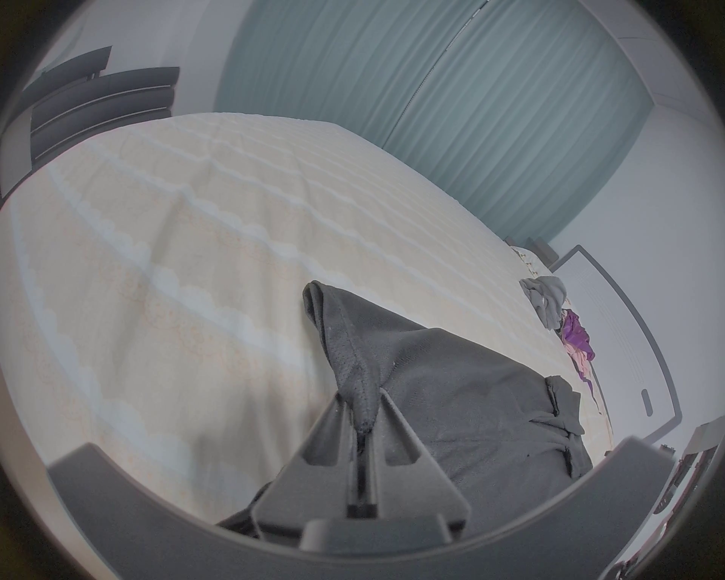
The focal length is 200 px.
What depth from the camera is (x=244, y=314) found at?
108 mm

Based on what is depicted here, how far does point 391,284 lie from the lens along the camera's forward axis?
19.7 centimetres

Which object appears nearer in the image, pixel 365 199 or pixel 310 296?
pixel 310 296

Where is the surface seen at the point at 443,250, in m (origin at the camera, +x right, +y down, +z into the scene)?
(0.150, -0.071, 0.337)

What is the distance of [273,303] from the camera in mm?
122

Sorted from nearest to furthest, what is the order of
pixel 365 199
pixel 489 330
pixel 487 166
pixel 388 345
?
pixel 388 345, pixel 489 330, pixel 365 199, pixel 487 166

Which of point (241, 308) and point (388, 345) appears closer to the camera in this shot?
point (241, 308)

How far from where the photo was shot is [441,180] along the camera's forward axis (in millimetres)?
1316

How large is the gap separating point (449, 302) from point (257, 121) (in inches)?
24.46

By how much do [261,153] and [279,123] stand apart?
36.6cm

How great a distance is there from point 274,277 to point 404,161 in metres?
1.545

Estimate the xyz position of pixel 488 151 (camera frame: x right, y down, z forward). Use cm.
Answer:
(92.8, -100.7, 108.5)

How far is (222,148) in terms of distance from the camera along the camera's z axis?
210 millimetres

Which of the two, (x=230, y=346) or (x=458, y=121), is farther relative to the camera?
(x=458, y=121)

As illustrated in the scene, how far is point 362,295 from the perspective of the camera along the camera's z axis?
0.168m

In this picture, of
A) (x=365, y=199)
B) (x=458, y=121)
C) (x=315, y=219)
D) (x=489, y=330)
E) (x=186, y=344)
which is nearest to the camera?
(x=186, y=344)

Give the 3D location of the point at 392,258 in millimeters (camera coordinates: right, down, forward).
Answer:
(38, -38, 230)

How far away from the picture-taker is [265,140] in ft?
0.972

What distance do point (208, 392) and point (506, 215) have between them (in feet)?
6.410

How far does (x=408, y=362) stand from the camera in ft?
0.438

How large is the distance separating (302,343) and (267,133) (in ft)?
1.494

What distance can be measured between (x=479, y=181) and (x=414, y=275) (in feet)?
5.094

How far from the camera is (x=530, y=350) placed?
11.52 inches
